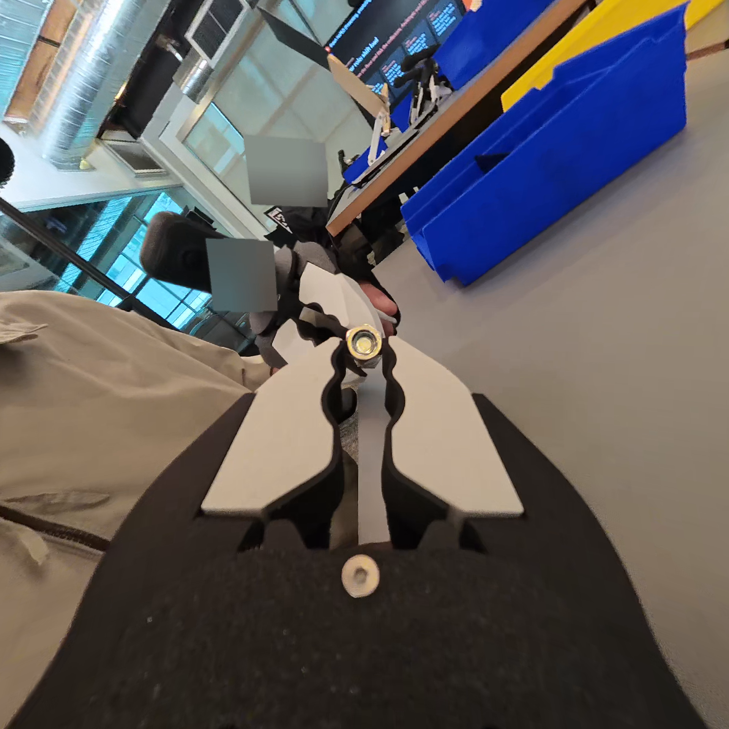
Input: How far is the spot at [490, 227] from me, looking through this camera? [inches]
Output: approximately 14.2 in
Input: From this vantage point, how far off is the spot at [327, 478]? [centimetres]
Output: approximately 7.0 cm
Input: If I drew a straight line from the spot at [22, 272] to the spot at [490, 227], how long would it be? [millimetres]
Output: approximately 4461 mm
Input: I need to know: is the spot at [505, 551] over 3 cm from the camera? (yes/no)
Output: yes
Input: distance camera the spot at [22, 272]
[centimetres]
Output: approximately 300.7 cm
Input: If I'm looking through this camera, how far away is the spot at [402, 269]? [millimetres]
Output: approximately 633 mm
